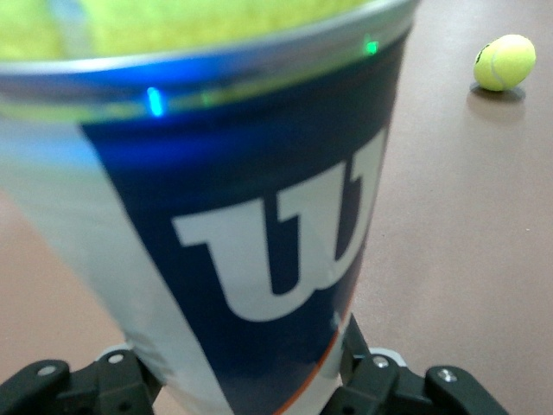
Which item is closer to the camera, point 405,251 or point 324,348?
point 324,348

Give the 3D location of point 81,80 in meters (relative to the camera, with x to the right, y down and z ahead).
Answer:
(-0.039, -0.026, 0.066)

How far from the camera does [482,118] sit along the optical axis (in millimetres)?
411

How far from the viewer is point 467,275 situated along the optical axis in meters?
0.252

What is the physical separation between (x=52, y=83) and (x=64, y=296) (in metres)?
0.242

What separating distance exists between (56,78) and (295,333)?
3.01 inches

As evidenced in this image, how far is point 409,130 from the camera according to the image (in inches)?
15.75

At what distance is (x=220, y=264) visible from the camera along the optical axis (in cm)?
6.2

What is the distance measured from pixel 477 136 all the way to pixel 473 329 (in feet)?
0.828

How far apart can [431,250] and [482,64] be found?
315 mm

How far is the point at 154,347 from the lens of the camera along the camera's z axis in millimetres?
83

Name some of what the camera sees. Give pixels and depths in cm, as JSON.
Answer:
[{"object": "can", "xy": [251, 233], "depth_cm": 6.1}]

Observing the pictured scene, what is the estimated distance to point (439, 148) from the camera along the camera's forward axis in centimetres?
37.1

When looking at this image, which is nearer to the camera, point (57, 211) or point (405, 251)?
point (57, 211)

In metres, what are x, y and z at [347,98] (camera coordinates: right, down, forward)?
(0.013, -0.021, 0.063)

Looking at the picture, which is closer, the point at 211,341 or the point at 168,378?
the point at 211,341

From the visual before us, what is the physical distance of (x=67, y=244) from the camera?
0.227ft

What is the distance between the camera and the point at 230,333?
75mm
